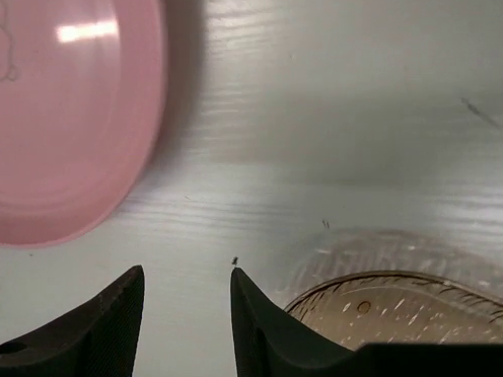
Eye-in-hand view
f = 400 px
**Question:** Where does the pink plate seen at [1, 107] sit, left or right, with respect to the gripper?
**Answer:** left

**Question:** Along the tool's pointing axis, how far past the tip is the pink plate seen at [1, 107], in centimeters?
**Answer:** about 9.4 cm

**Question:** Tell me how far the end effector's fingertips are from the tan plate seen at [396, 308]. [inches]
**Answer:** about 4.3 in

